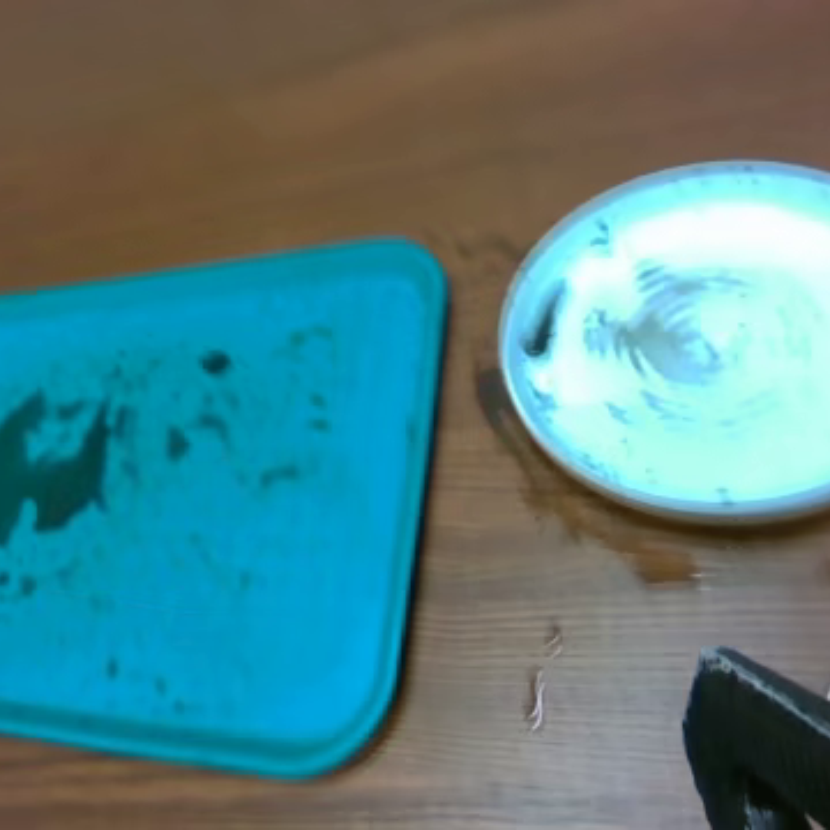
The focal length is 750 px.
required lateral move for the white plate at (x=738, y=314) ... right
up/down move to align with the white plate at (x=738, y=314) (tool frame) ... down: 3.4 cm
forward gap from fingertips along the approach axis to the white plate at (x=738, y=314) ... 27.1 cm
